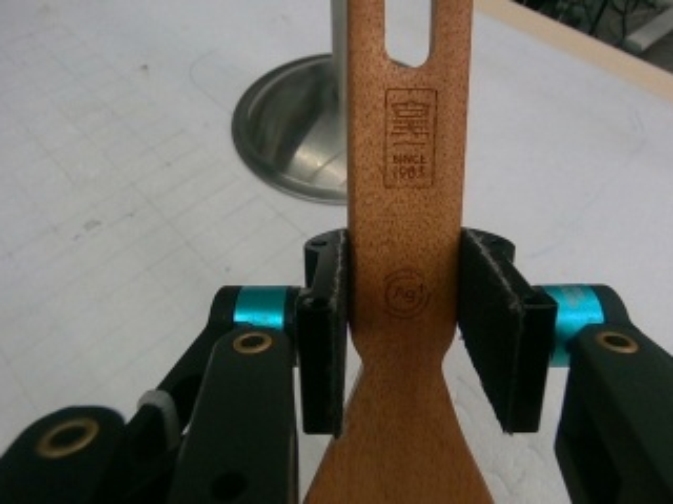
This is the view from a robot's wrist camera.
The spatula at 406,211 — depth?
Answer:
0.08 m
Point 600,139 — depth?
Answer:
0.29 m
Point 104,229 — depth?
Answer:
0.25 m
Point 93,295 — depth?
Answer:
0.23 m
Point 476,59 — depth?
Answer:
0.34 m
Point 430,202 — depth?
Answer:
0.08 m
